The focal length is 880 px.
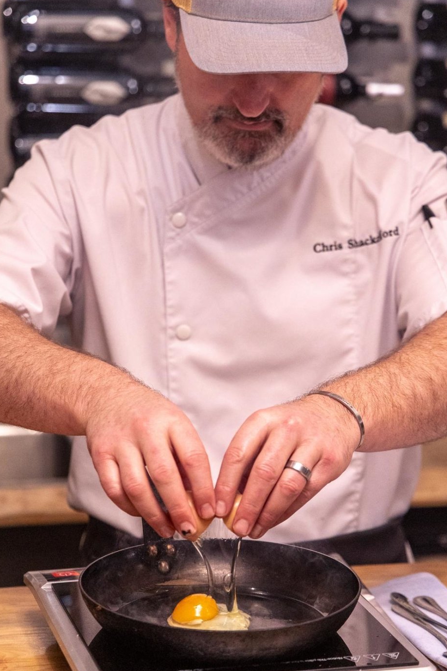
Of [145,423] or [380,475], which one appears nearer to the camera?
[145,423]

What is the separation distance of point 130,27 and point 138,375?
1.09 metres

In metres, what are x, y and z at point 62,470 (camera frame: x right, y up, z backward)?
(-0.42, -0.35, -2.32)

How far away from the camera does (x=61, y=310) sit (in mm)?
1699

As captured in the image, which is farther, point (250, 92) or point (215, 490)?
point (250, 92)

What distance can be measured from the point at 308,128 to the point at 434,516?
126cm

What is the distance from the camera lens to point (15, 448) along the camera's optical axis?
2313 millimetres

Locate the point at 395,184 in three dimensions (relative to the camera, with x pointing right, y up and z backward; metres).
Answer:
(0.33, 0.29, -1.72)

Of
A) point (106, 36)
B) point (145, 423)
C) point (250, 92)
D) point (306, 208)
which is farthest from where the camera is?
point (106, 36)

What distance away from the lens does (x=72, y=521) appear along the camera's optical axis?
2.28m

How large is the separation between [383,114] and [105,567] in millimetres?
1949

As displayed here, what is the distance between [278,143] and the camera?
1.51 metres

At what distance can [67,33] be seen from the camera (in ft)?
7.38

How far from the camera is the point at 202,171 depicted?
5.47 ft

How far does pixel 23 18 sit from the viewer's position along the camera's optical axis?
227 cm

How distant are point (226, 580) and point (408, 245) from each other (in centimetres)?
85

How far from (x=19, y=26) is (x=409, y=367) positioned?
1.51 m

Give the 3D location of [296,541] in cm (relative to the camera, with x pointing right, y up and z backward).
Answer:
(13, -37, -159)

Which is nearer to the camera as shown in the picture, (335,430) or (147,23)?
(335,430)

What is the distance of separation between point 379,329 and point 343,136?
401 millimetres

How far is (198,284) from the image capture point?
165 centimetres

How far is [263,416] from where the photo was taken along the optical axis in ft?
3.35

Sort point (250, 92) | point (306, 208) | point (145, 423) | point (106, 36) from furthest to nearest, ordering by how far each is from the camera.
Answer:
point (106, 36)
point (306, 208)
point (250, 92)
point (145, 423)
